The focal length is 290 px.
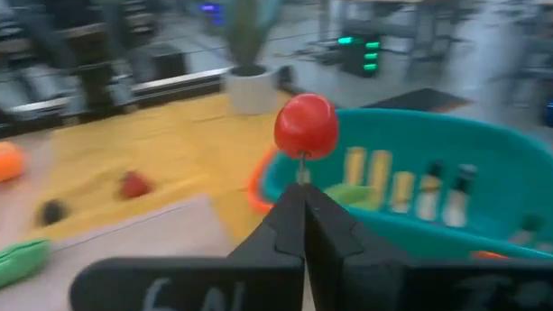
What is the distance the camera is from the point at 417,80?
3.281m

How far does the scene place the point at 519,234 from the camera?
0.806 feet

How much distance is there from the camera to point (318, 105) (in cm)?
10.9

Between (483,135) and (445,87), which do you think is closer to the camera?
(483,135)

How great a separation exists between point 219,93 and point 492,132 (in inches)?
21.28

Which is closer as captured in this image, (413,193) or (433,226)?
(433,226)

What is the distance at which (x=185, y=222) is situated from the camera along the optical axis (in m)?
0.317

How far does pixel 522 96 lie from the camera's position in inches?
106.61

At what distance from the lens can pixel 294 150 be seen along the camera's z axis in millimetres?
113

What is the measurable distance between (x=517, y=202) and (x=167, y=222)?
0.335 metres

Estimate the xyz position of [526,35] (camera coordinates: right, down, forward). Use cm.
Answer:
(229.4, -110.1, 267.5)

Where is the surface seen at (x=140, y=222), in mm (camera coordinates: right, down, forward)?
(-149, 73, 320)

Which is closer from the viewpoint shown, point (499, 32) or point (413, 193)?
point (413, 193)

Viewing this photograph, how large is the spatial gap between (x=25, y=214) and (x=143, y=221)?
0.486 feet

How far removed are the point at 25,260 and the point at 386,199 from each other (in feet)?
1.143

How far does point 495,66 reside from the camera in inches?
125.12

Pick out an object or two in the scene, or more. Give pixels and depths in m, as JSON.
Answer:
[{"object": "red cherry", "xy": [306, 124], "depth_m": 0.107}]

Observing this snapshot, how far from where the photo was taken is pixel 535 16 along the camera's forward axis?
260.4cm
